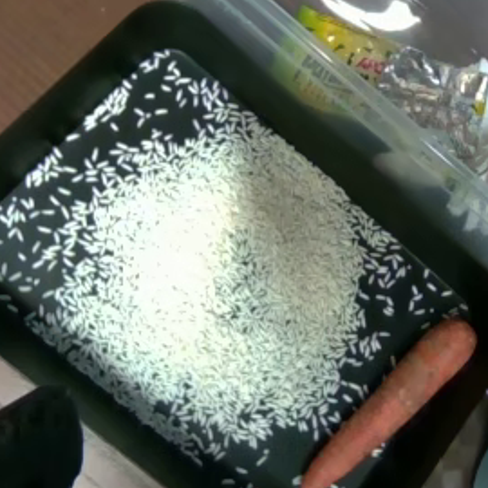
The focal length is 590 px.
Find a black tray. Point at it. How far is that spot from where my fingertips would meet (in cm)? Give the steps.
Where the fingertips would meet: pixel (321, 413), depth ≈ 9.5 cm
Black tray: pixel (165, 26), depth ≈ 32.2 cm
Ahead = object depth - fingertip depth = 32.2 - 9.5 = 22.7 cm
Right of the fingertips ≈ -8.8 cm
Down from the fingertips ≈ -13.2 cm
Distance = √(ahead² + right² + down²) = √(22.7² + (-8.8)² + (-13.2)²) = 27.7 cm
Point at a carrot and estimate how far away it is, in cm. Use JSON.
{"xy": [438, 356], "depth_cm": 32.3}
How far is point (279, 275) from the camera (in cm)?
33.3
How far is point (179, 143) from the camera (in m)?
0.331
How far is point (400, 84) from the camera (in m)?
0.346
